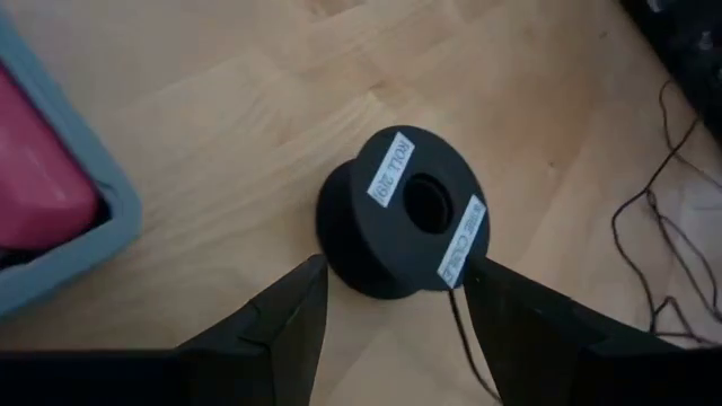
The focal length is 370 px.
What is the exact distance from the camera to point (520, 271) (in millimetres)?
215

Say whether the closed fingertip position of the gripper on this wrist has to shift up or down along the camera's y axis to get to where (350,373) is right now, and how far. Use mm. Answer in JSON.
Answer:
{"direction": "down", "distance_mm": 49}

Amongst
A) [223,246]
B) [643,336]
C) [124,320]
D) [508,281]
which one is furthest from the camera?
[223,246]

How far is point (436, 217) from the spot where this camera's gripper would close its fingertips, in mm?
48

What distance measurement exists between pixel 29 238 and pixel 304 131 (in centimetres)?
10.6

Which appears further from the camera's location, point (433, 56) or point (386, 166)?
point (433, 56)

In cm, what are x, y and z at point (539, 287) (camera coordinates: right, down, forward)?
(3.9, 1.8, 8.1)

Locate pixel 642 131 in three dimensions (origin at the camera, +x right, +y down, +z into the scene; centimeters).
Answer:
(28.4, -7.6, 36.8)

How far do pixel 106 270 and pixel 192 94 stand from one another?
75mm

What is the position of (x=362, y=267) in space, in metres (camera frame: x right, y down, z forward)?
(0.000, 0.025, 0.147)

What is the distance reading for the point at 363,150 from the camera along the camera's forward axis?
13.9 cm

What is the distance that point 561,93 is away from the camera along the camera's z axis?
305 millimetres

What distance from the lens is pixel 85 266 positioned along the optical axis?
9.5cm

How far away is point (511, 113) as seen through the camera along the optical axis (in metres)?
0.26

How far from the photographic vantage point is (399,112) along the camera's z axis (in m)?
0.20

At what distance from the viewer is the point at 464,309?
185 mm

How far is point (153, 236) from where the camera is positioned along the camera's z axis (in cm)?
12.7

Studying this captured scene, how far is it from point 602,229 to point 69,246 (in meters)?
0.31

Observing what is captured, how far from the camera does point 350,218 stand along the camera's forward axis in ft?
0.44

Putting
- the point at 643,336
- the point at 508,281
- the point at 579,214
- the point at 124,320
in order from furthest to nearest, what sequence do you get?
1. the point at 579,214
2. the point at 124,320
3. the point at 508,281
4. the point at 643,336

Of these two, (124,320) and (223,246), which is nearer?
(124,320)

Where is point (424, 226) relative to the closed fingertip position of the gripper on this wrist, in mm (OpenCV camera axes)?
(15, -11, 41)

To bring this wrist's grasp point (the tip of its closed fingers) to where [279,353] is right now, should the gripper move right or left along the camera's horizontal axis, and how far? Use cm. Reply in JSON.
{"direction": "left", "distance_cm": 2.5}

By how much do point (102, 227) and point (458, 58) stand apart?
22.8cm

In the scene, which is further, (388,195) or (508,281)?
(388,195)

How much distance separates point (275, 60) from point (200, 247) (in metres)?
0.10

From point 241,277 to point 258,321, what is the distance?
78 mm
